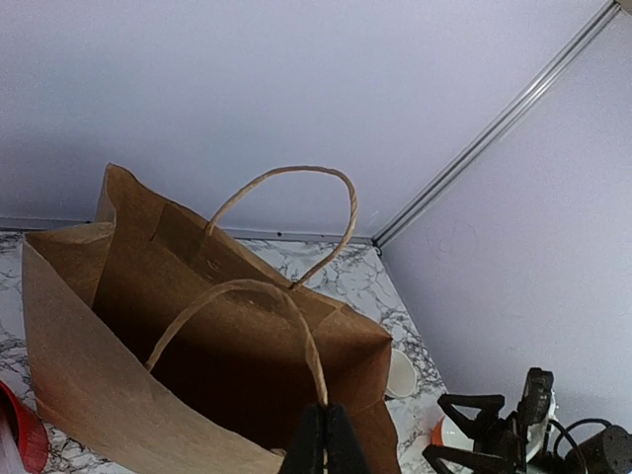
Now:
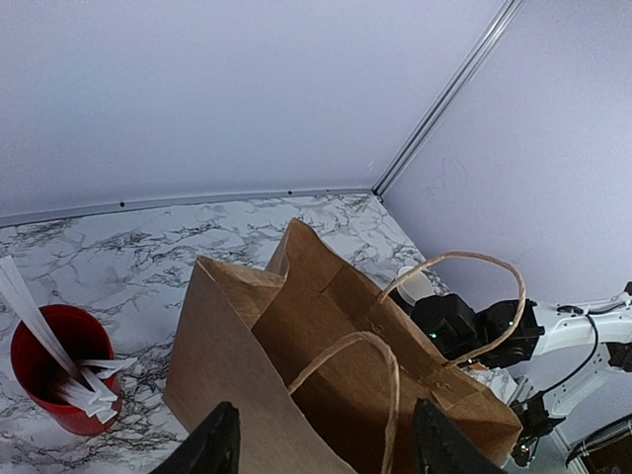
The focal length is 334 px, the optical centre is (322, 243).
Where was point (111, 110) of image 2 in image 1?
[78, 121]
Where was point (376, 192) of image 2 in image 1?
[376, 242]
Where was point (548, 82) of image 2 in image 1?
[586, 157]
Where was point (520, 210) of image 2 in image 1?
[529, 294]
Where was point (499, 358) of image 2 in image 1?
moved
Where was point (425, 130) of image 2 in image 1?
[440, 186]
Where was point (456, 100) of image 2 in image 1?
[481, 158]
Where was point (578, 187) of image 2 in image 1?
[597, 280]
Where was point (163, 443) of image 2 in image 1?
out of view
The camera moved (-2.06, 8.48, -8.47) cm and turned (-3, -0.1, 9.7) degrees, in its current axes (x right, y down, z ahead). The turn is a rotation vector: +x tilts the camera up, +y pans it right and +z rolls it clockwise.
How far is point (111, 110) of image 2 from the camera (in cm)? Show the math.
In image 1: (78, 121)
Lens distortion: too large to triangulate
Depth by eye ~ 42.3 cm
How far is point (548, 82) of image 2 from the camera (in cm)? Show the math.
In image 1: (586, 157)
Lens distortion: too large to triangulate
Depth by eye ~ 62.9 cm
